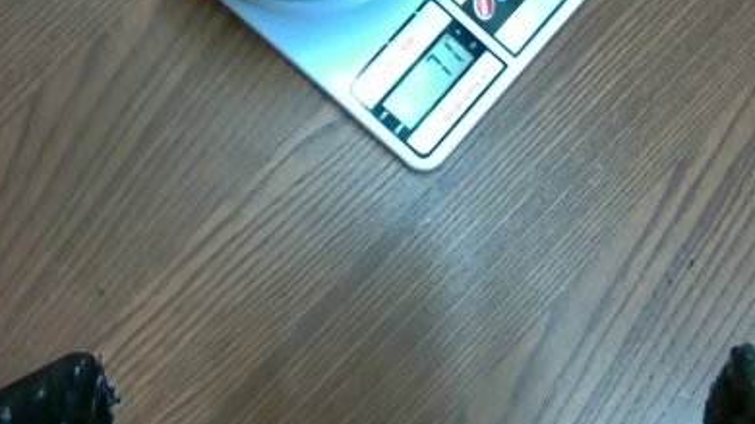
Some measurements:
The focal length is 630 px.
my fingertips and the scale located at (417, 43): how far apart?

25.3 centimeters

